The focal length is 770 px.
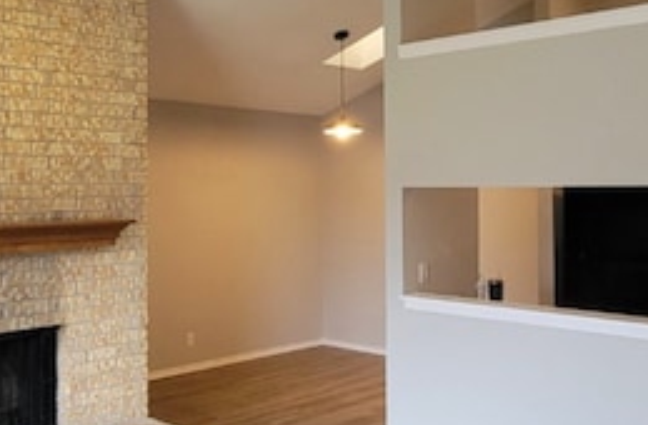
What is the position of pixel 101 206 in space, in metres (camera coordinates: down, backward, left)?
(-0.04, -4.32, 1.28)

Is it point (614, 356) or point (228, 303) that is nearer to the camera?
point (614, 356)

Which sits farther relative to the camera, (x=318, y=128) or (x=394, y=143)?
(x=318, y=128)

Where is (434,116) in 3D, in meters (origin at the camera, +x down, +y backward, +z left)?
(-0.56, -4.78, -0.59)

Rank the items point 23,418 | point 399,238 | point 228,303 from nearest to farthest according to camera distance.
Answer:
point 23,418, point 399,238, point 228,303

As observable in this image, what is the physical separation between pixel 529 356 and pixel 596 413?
0.41m

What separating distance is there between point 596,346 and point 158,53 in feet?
11.8

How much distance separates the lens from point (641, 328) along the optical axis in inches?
161

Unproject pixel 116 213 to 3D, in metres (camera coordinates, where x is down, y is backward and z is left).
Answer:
(0.01, -4.40, 1.22)

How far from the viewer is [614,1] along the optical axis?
7254 millimetres

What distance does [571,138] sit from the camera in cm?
428

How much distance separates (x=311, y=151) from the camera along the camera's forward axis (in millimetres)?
8807

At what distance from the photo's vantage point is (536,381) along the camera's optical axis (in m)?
4.42

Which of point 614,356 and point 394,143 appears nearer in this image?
point 614,356

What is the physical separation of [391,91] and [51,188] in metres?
2.17

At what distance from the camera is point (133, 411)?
4470 mm

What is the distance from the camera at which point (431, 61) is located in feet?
15.7

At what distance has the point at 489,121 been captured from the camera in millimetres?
4566

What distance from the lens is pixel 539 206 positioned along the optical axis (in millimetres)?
7967

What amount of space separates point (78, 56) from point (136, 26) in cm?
48

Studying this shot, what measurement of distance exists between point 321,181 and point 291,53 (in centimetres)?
235

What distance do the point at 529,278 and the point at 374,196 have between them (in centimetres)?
169

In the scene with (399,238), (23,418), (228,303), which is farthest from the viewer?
(228,303)
